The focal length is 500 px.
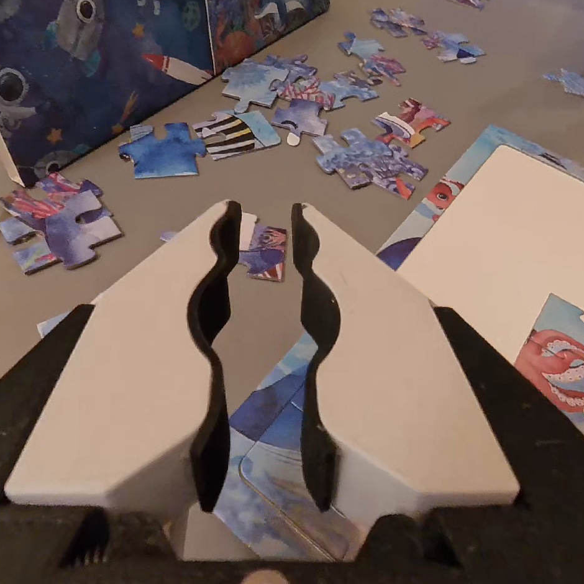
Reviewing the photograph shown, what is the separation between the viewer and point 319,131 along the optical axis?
1.019ft

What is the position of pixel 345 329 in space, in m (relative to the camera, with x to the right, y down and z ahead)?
(0.009, 0.006, 0.091)

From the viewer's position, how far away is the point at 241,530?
0.579 feet

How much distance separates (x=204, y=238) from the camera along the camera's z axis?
115mm

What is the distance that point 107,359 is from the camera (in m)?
0.08

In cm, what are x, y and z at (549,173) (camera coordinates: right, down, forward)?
(16.3, -7.7, 32.1)

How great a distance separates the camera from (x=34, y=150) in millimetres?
241

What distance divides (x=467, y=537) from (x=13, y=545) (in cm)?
5.3

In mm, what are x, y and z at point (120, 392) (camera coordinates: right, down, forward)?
(-27, 15, 78)

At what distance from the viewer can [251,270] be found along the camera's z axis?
9.44 inches

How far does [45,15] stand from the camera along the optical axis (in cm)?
21.5

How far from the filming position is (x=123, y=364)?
0.08m

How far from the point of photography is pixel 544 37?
43.6cm
